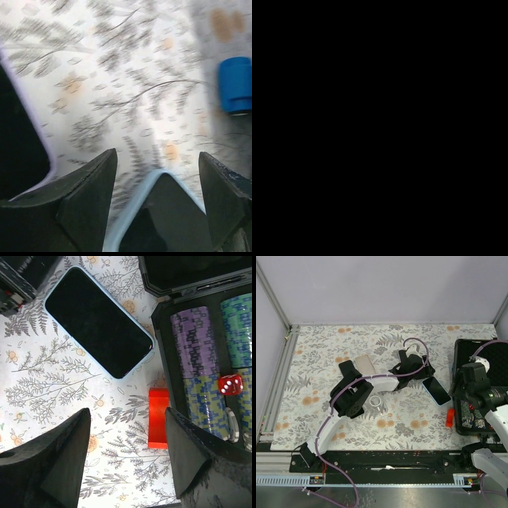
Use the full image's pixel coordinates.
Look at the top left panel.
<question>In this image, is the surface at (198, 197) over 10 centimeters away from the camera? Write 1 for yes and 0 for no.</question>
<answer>1</answer>
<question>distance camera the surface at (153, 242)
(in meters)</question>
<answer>about 0.159 meters</answer>
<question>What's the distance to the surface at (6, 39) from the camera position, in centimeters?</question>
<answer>about 13.6 centimeters</answer>
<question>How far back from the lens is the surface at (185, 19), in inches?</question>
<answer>about 8.4 inches</answer>
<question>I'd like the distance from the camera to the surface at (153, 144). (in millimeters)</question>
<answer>about 181 millimeters</answer>
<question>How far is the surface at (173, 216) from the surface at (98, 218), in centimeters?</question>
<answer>about 8.3 centimeters</answer>
